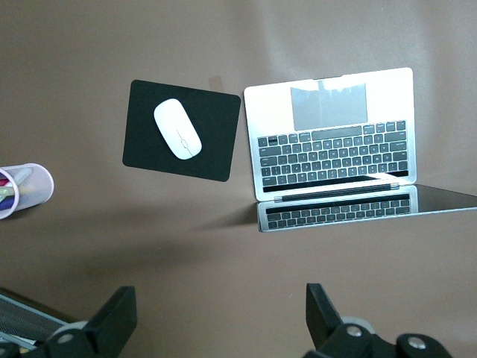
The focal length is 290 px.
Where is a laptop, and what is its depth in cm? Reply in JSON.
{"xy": [333, 139], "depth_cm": 53.0}
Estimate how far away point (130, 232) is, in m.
0.571
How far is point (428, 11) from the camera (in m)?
0.501
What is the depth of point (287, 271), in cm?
57.3
